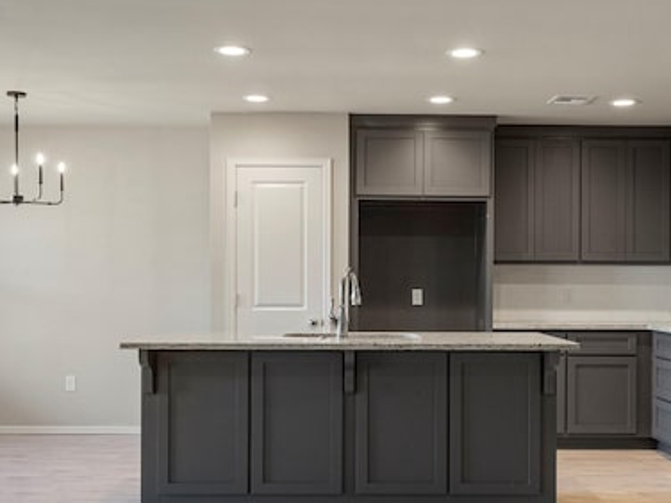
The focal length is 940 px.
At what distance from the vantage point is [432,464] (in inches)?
182

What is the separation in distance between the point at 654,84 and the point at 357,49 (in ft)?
6.49

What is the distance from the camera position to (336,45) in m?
4.70

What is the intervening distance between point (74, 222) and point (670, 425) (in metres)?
4.71

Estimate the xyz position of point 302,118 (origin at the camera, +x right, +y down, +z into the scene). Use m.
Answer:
(-0.23, -0.93, 6.68)

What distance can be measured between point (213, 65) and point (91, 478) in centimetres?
256

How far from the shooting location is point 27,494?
527 cm

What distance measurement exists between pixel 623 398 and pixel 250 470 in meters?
3.24

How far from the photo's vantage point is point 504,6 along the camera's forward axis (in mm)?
3996

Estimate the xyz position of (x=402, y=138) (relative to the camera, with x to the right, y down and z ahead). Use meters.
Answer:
(0.48, -0.81, 6.73)

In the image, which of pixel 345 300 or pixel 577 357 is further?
pixel 577 357

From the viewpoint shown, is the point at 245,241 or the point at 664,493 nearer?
the point at 664,493

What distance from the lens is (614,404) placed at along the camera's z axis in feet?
21.9

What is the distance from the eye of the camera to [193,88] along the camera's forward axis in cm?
583

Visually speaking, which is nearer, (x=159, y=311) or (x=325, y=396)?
(x=325, y=396)

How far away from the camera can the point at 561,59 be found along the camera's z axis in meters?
4.97

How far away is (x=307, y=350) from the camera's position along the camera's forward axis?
461cm

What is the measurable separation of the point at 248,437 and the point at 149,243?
3164mm

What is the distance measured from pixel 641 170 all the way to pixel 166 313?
12.6ft

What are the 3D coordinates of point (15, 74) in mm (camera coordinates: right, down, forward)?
(-1831, -1014, 5504)

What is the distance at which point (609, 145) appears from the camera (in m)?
7.11
